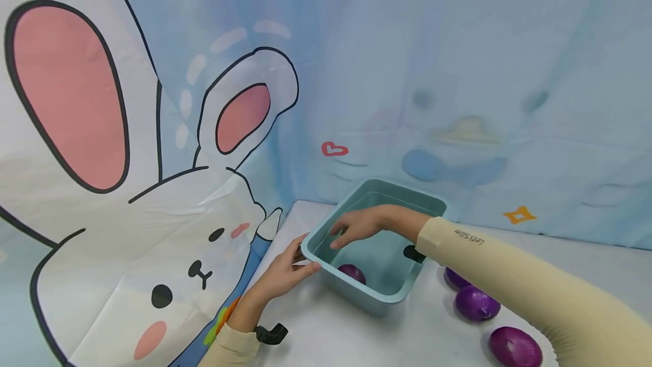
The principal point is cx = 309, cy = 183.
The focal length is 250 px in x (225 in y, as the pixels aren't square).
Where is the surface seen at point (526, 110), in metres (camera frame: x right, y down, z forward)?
(0.384, -0.144, 0.442)

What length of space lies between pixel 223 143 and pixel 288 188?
1.191ft

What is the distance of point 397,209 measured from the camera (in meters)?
0.422

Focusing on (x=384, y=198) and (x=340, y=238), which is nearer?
(x=340, y=238)

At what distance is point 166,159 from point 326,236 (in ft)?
1.280

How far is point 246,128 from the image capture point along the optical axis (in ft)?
1.723

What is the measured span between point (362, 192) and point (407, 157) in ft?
0.503

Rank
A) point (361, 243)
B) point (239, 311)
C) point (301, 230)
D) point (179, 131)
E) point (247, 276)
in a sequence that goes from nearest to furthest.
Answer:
point (179, 131)
point (239, 311)
point (247, 276)
point (361, 243)
point (301, 230)

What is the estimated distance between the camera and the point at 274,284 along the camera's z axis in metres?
0.474

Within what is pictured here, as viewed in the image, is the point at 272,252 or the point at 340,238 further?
the point at 272,252

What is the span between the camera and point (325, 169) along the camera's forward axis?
0.738 meters

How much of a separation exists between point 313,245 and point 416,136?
1.184ft

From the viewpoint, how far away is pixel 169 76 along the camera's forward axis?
365 millimetres

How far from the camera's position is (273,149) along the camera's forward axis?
0.660 meters

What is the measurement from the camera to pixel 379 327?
1.807 feet

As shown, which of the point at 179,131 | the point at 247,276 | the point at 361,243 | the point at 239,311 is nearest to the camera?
the point at 179,131

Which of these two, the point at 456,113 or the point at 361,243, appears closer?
the point at 456,113

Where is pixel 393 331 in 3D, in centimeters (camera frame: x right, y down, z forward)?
(18.2, 35.4, 53.8)

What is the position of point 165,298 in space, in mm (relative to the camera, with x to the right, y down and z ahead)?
(-234, 208, 409)

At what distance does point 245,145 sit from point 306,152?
0.199m

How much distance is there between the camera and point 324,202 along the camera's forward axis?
36.32 inches

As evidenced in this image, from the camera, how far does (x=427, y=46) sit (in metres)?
0.425

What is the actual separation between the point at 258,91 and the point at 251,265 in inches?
18.99
